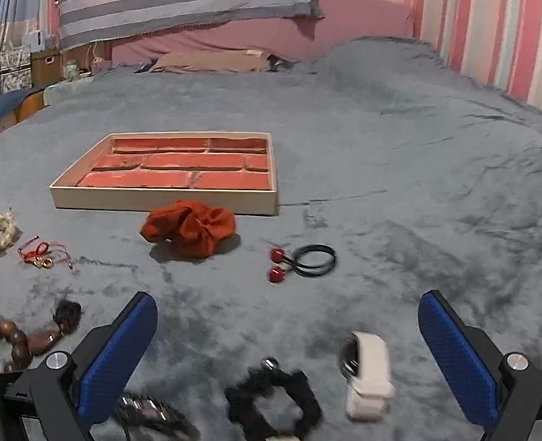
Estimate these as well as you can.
Pixel (147, 50) lies at roughly 170.5 cm from the camera.
The distance from the camera to pixel (515, 22) is 84.5 cm.
The camera is separated from pixel (145, 46) by 169.1 cm.
